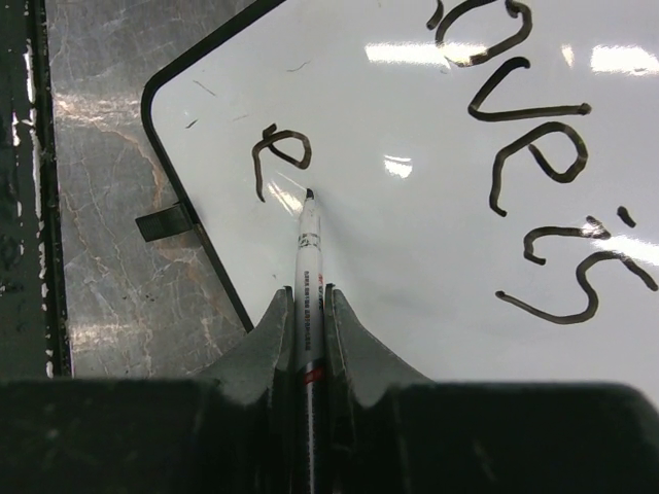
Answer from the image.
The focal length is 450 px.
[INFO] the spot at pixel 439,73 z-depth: 6 inches.
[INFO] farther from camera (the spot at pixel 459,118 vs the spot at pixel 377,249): The spot at pixel 377,249.
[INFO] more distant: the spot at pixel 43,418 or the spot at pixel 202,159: The spot at pixel 202,159.
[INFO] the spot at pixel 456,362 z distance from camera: 8 inches.
